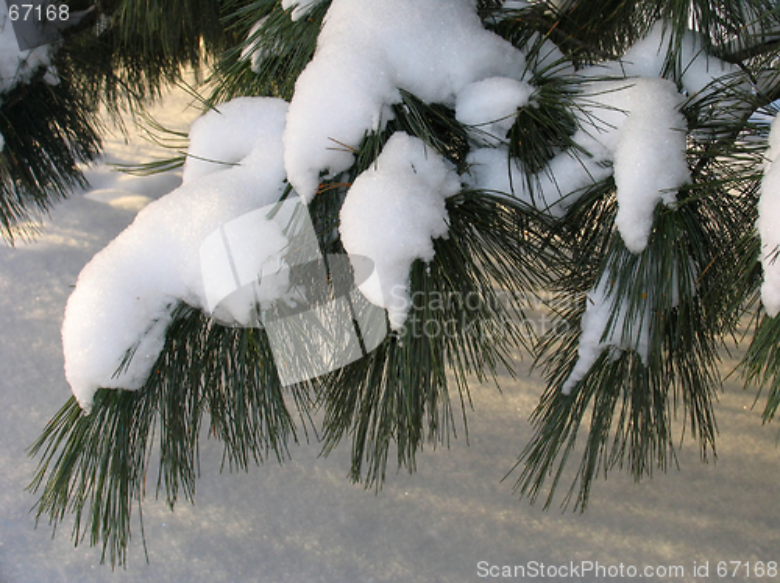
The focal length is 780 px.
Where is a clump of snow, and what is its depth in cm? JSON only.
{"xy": [166, 257], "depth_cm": 52.3}
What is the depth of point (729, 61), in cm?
54.5
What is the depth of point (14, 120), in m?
0.748
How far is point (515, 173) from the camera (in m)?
0.531
